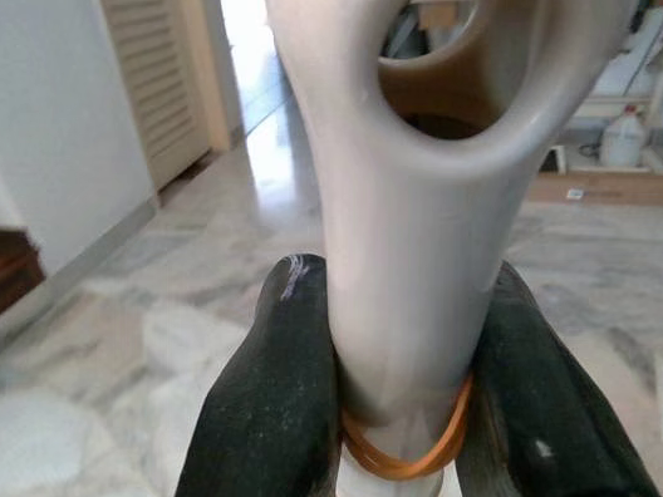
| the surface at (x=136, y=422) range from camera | 1114 millimeters. |
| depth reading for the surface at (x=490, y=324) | 72 millimeters. |
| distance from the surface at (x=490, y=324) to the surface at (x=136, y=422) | 1187 millimeters. |
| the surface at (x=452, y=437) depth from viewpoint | 73 millimeters. |
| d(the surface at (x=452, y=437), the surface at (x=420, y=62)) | 52 millimeters. |
